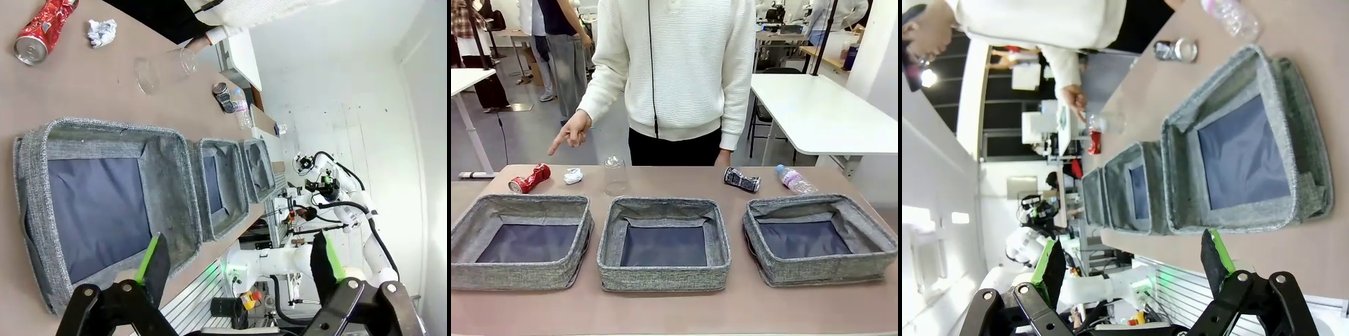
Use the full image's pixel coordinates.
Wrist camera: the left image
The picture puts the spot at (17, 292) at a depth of 208 mm.
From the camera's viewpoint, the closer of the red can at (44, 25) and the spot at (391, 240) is the red can at (44, 25).
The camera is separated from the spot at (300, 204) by 2313 mm.
